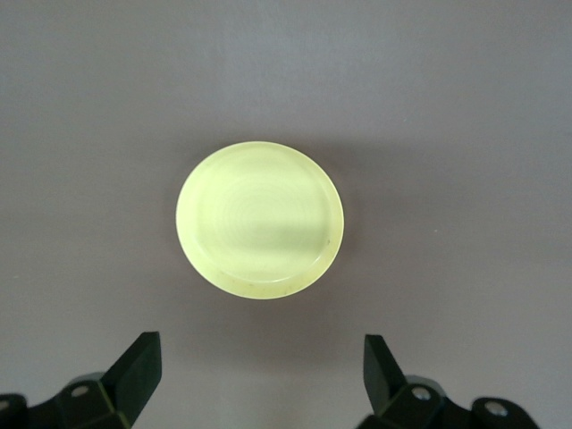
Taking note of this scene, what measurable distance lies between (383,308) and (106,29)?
1.433 ft

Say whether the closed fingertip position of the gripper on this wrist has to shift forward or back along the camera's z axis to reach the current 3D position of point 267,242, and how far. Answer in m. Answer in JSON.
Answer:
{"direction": "forward", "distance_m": 0.243}

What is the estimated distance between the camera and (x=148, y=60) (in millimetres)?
349

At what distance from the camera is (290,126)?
36.7 centimetres

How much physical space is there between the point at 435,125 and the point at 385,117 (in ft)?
0.177

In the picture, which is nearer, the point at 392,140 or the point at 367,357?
the point at 367,357

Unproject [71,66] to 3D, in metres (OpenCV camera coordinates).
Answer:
(-0.222, -0.154, 0.352)

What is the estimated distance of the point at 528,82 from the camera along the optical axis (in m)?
0.348

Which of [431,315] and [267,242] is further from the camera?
[431,315]

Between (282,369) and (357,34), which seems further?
(282,369)

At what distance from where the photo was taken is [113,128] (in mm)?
371

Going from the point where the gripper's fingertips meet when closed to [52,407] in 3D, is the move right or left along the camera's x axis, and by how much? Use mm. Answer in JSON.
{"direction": "left", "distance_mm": 58}

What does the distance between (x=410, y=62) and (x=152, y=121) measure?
274 mm

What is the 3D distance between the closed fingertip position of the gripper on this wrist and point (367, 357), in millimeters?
49

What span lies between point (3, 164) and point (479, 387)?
65.6 cm

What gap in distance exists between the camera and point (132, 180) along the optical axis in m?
0.389

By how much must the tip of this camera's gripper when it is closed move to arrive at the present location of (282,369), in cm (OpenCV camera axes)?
(0.3, 14.8, 30.2)

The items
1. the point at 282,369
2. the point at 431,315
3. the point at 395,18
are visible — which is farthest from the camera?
the point at 282,369

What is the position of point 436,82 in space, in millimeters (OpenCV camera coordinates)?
(151, -136, 350)

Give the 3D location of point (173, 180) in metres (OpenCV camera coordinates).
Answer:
(-0.129, -0.039, 0.388)

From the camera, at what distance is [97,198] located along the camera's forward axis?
0.396m

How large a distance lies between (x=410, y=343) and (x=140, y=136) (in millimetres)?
414

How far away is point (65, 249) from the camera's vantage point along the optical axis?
16.41 inches

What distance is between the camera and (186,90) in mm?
357

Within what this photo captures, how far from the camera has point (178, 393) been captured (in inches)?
19.00

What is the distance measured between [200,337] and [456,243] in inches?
13.42

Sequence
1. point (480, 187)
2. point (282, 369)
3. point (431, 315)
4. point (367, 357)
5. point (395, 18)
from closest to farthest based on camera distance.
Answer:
point (367, 357), point (395, 18), point (480, 187), point (431, 315), point (282, 369)
